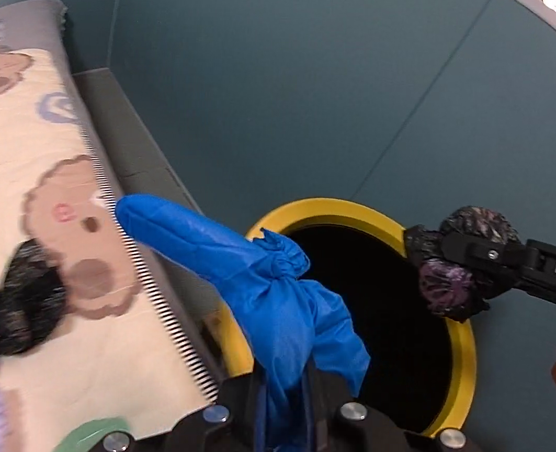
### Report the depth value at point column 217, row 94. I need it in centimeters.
75 centimeters

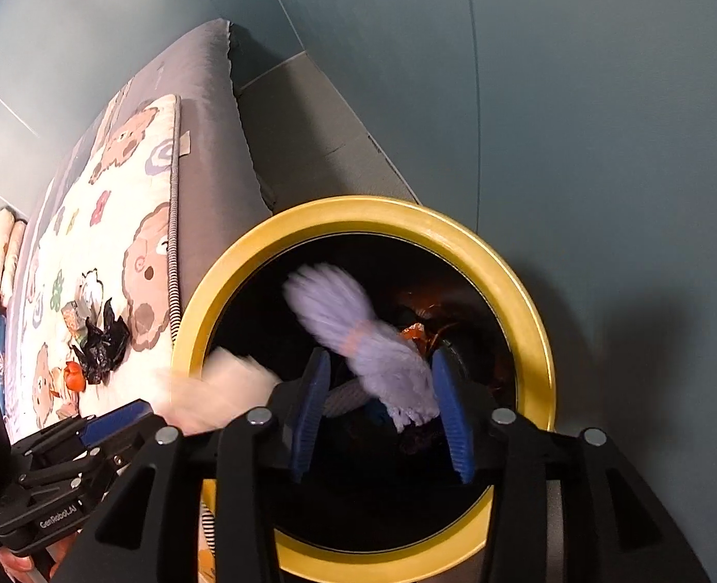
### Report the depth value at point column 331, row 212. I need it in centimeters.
22 centimeters

